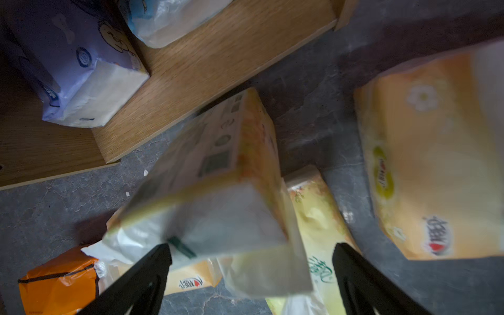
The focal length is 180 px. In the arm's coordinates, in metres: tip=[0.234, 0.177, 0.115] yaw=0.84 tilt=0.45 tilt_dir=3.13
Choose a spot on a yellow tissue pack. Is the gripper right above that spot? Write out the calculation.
Yellow tissue pack: pixel (430, 169)
Spot straight below the gripper: (279, 191)
Error right in the image ≈ 0.101 m
Error up in the image ≈ 0.041 m
Image right, in the arm's axes = (cos(yaw), sin(yaw)) = (cos(0.84), sin(0.84)) = (0.667, 0.745)
Image up, in the arm's axes = (-sin(yaw), cos(yaw)) = (-0.745, 0.667)
Move = error right × image right + error up × image up = 0.101 × (0.667, 0.745) + 0.041 × (-0.745, 0.667) = (0.037, 0.103) m
Target = tip + move = (0.234, 0.177) + (0.037, 0.103) = (0.271, 0.280) m
Distance to move = √(0.037² + 0.103²) = 0.109 m
Lined up (within 0.02 m)? 0.109 ≥ 0.02, so no
